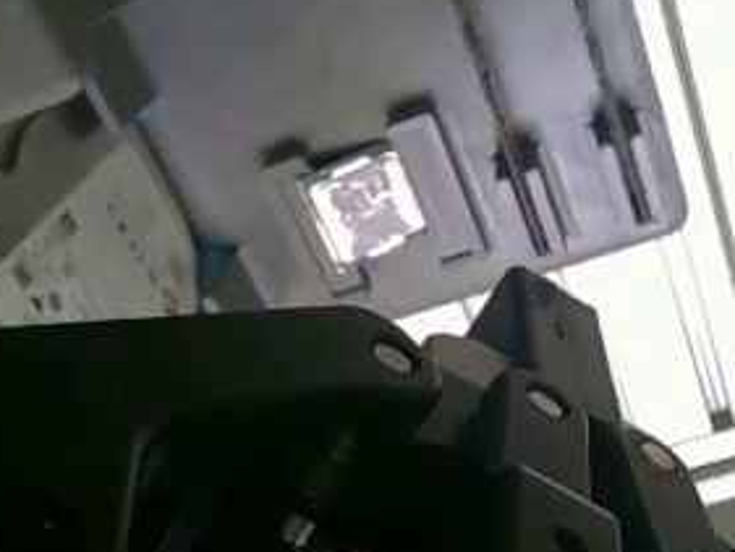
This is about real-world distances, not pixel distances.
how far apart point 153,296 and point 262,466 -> The real-world distance between point 153,296 and point 262,466 is approximately 0.249 meters.
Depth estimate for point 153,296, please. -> From the lens, point 153,296 is about 0.343 meters away.
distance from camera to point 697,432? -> The range from the camera to point 697,432 is 0.410 meters.
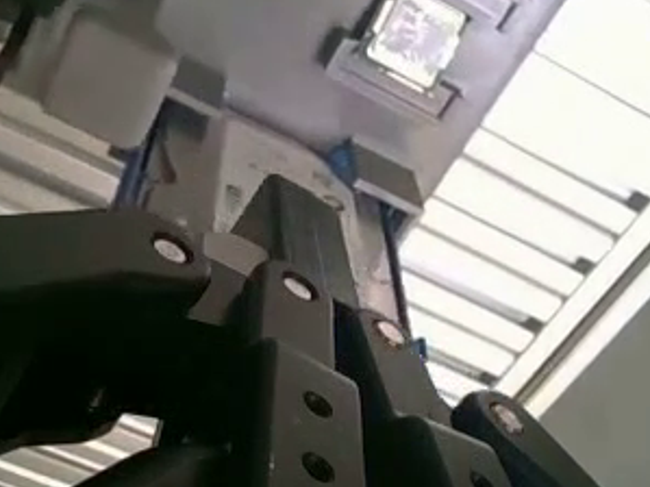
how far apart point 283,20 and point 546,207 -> The real-world distance between point 283,20 and point 546,207 is approximately 0.153 meters.
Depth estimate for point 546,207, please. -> From the lens, point 546,207 is about 0.406 meters away.
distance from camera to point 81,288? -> The range from the camera to point 81,288 is 0.094 meters.
